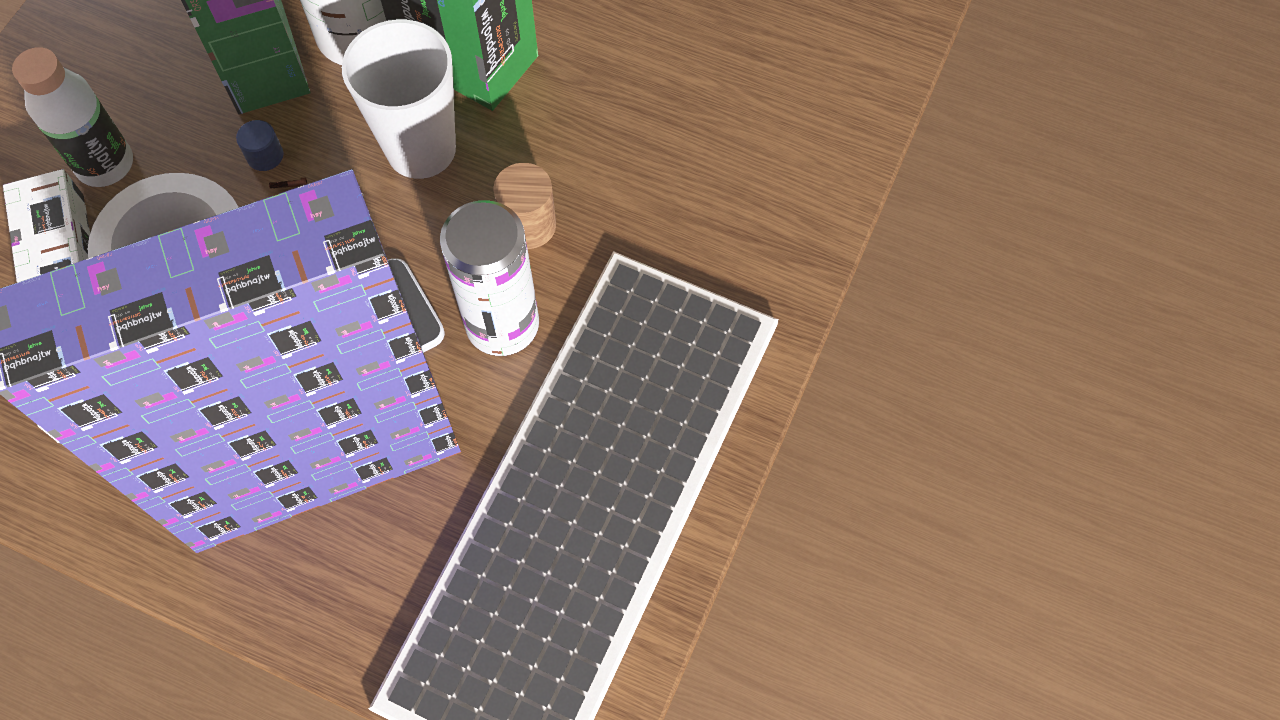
**Question:** I'd like to know which is nearer the camera: the can near <491, 276> or the cylinder near <259, 145>. Tell me briefly.
**Answer:** That's the can.

**Question:** How far from the camera would you say the cup near <402, 79> is, in centimetres? Tell me briefly.
**Answer:** Approximately 93.8 centimetres.

**Question:** Camera distance of the bottle near <72, 118>, in centimetres? Tell me briefly.
**Answer:** About 88.5 centimetres.

**Question:** Find the distance between pixel <531, 662> and the camera. In centimetres, please. Tell me briefly.
**Answer:** 80.2 centimetres from the camera.

**Question:** Compute the depth of pixel <1164, 55> in camera coordinates. In centimetres, please. Tell me briefly.
**Answer:** About 205.9 centimetres from the camera.

